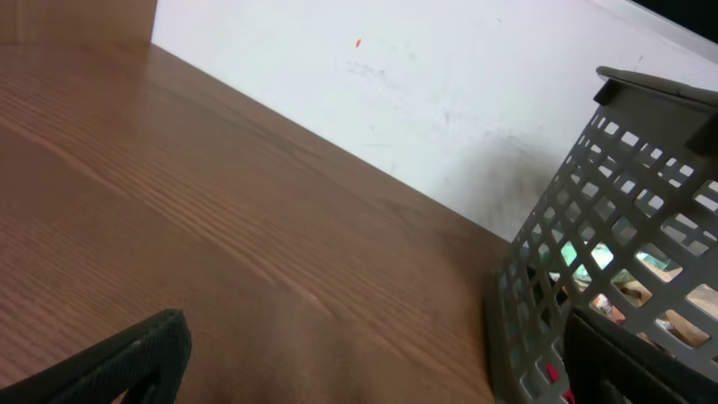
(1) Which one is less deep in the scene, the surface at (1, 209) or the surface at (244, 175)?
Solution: the surface at (1, 209)
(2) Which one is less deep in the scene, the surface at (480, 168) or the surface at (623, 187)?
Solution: the surface at (623, 187)
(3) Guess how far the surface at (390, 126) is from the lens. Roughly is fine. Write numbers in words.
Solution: six hundred eight millimetres
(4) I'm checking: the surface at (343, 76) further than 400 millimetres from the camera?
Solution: yes
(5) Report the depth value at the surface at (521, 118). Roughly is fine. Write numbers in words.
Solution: five hundred fifty-two millimetres
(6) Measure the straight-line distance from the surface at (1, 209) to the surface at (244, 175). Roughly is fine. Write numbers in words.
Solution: two hundred nineteen millimetres
